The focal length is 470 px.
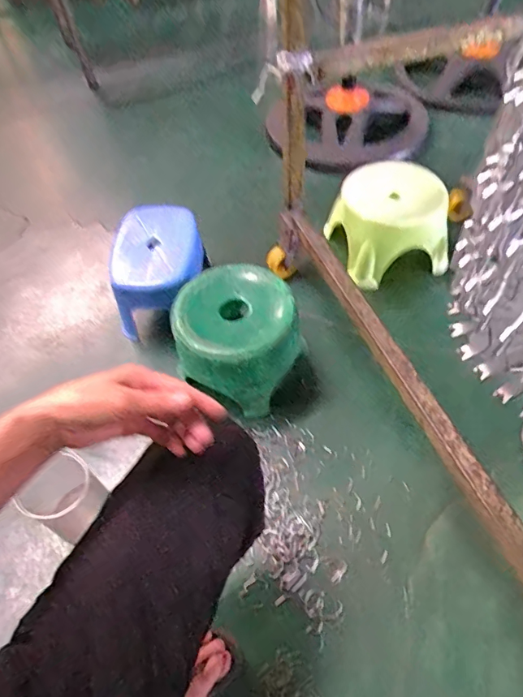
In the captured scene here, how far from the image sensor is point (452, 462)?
60.5 cm

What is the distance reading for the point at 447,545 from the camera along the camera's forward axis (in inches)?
27.07

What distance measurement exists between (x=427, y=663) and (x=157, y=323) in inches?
28.01

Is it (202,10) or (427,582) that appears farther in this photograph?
(202,10)

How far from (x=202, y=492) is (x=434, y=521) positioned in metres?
0.429

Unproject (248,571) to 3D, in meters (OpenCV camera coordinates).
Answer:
(-0.020, 0.330, 0.675)

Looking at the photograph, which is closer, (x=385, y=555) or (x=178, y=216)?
(x=385, y=555)

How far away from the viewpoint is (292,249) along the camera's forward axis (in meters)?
1.012

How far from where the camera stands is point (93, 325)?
996 millimetres

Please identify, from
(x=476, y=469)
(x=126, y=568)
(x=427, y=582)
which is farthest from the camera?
(x=427, y=582)

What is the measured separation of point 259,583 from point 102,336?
0.605m

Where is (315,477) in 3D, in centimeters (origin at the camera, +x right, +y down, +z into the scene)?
(8.9, 21.4, 76.2)

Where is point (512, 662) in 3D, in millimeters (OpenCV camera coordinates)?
(338, 424, 605)

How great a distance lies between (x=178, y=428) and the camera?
0.427m

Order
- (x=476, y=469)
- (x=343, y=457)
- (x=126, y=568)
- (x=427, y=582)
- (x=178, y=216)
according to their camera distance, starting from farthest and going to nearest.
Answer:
(x=178, y=216) > (x=343, y=457) > (x=427, y=582) > (x=476, y=469) > (x=126, y=568)

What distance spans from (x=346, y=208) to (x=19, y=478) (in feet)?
2.860

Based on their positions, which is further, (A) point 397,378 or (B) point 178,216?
(B) point 178,216

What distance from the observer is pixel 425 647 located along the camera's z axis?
612 millimetres

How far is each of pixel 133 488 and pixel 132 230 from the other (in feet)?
2.087

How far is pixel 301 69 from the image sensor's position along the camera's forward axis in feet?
2.486

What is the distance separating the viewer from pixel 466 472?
0.591m

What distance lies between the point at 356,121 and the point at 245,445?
125.0 centimetres

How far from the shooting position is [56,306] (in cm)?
105.9
